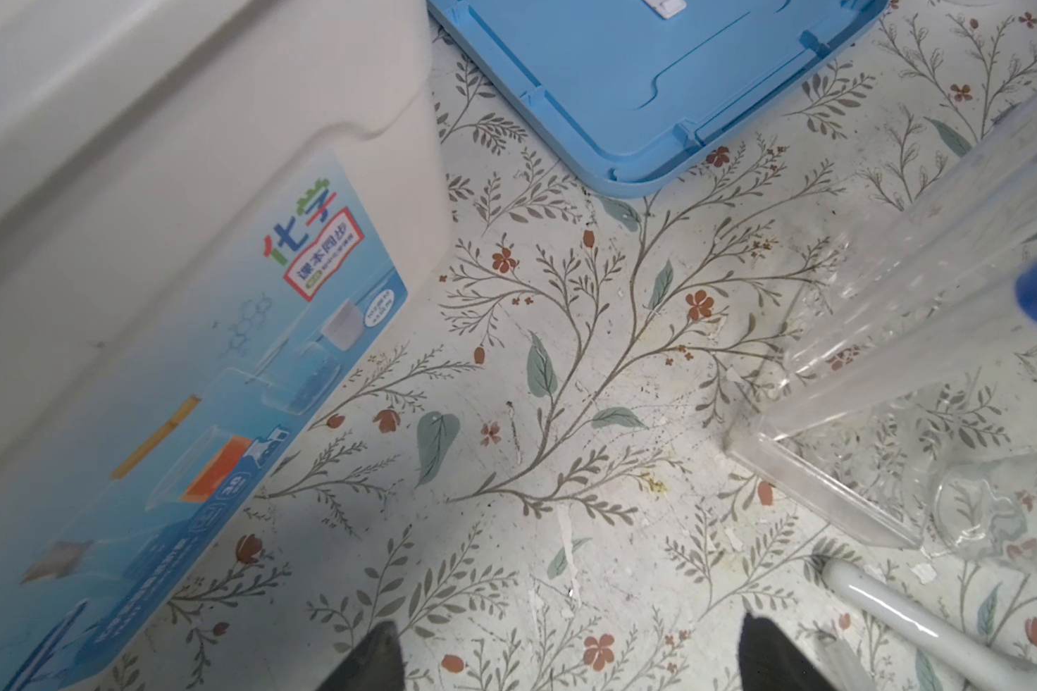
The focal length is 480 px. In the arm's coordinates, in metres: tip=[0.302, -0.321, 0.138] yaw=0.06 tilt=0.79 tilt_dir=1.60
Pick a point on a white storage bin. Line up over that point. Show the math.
White storage bin: pixel (152, 173)
Going straight down, the gripper lands at: (557, 593)
Error right in the image ~ -0.084 m
Error up in the image ~ 0.084 m
Image right, in the arm's axes = (cos(yaw), sin(yaw)) = (cos(0.06), sin(0.06)) = (0.998, 0.060)
Image up, in the arm's axes = (-sin(yaw), cos(yaw)) = (-0.060, 0.998)
Move = error right * image right + error up * image up = -0.084 * (0.998, 0.060) + 0.084 * (-0.060, 0.998) = (-0.089, 0.079) m
Goal = tip + move = (0.302, -0.321) + (-0.089, 0.079) = (0.213, -0.242) m
Length of the move = sqrt((-0.089)**2 + 0.079**2) = 0.119 m
Lined up already (within 0.02 m)? 0.119 >= 0.02, so no
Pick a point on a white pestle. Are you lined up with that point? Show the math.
White pestle: pixel (933, 632)
Going straight down, the gripper lands at: (557, 593)
Error right in the image ~ 0.157 m
Error up in the image ~ -0.015 m
Image right, in the arm's axes = (cos(yaw), sin(yaw)) = (cos(0.06), sin(0.06)) = (0.998, 0.060)
Image up, in the arm's axes = (-sin(yaw), cos(yaw)) = (-0.060, 0.998)
Move = error right * image right + error up * image up = 0.157 * (0.998, 0.060) + (-0.015) * (-0.060, 0.998) = (0.158, -0.006) m
Goal = tip + move = (0.302, -0.321) + (0.158, -0.006) = (0.460, -0.327) m
Length of the move = sqrt(0.158**2 + (-0.006)**2) = 0.158 m
Lined up (within 0.02 m)? 0.158 >= 0.02, so no
